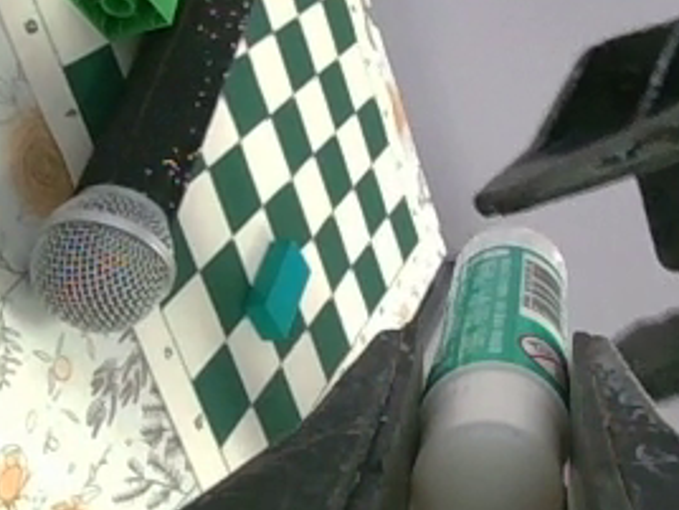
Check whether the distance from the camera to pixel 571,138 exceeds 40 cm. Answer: No
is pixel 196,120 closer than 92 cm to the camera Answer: Yes
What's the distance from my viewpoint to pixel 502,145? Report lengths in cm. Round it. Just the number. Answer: 81
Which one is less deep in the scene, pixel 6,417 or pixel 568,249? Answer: pixel 6,417
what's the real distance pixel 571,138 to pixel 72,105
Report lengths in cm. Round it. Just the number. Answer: 28
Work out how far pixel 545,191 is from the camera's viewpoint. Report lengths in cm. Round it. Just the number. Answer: 20
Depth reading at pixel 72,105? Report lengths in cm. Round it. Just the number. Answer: 45
